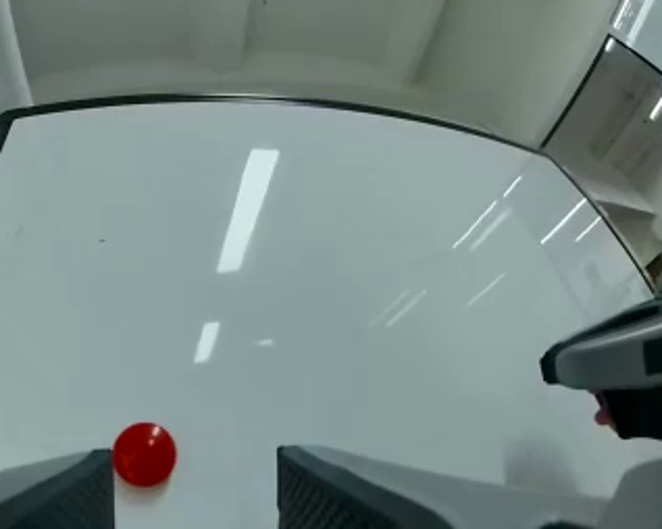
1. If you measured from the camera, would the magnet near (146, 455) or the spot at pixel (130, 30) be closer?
magnet near (146, 455)
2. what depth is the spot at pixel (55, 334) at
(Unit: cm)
12.9
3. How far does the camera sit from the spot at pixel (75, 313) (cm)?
14.2
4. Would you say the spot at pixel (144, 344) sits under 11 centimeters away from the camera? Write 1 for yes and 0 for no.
0
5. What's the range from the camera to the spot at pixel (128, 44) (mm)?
1366
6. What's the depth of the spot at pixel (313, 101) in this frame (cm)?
46.2
